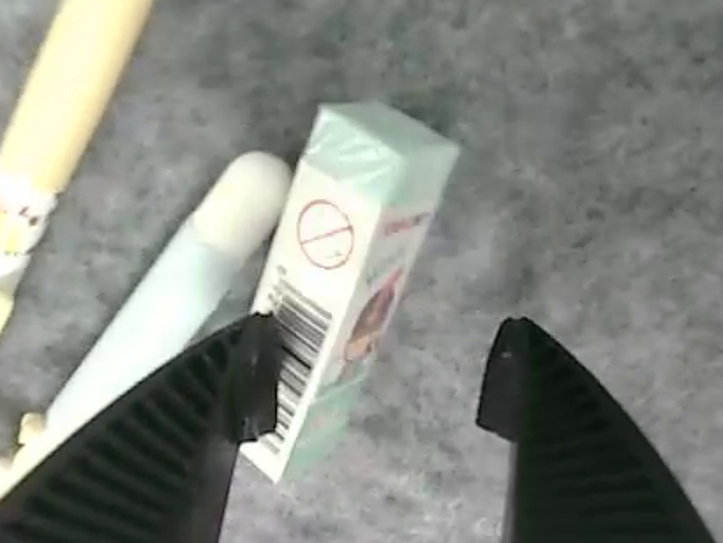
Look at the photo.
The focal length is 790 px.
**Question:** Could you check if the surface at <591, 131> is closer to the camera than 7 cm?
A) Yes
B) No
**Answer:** B) No

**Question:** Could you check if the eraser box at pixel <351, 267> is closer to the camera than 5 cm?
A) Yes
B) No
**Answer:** B) No

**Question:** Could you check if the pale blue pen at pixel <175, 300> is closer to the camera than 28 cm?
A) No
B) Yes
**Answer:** B) Yes

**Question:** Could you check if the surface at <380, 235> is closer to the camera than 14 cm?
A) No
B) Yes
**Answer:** B) Yes

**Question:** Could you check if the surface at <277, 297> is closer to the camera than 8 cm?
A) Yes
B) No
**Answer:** B) No

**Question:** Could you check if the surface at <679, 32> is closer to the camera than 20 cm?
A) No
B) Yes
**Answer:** B) Yes

